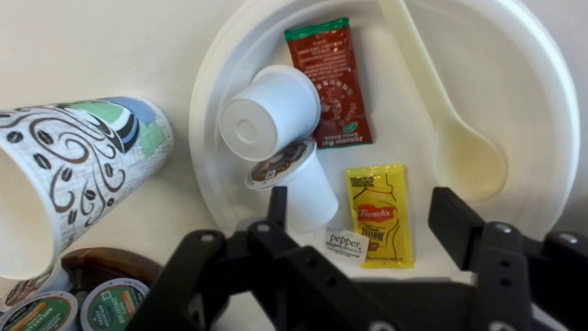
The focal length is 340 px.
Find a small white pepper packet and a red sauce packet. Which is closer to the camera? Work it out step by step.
Small white pepper packet: at (345, 243), depth ≈ 24.6 cm
Red sauce packet: at (333, 87), depth ≈ 20.1 cm
Depths: 20.1 < 24.6
Answer: red sauce packet
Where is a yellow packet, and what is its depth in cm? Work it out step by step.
Location: (383, 207)
Endpoints: (352, 220), (407, 215)
Size in pixels = √((407 - 352)² + (220 - 215)²) = 55 px
Physical size ≈ 3.8 cm
Distance from the camera = focal length × physical size / size in pixels = 340 × 3.8 / 55 = 23.5 cm
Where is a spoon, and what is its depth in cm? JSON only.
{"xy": [464, 156], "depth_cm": 20.1}
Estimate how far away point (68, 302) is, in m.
0.26
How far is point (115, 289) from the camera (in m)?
0.27
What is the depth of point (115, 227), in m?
0.31
